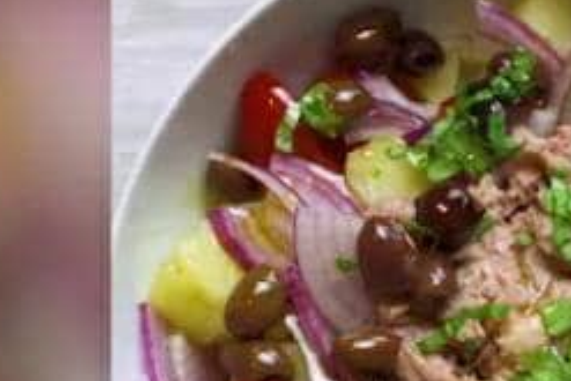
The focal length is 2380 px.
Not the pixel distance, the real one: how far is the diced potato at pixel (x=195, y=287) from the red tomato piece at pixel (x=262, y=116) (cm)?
4.7

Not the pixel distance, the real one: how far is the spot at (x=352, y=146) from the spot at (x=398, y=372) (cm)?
6.2

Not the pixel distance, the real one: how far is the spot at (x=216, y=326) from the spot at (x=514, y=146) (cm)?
8.8

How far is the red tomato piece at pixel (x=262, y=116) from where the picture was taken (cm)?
60.1

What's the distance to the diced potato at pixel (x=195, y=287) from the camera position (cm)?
59.6

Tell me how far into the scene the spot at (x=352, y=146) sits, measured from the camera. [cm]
61.0

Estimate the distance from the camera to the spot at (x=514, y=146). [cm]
59.9

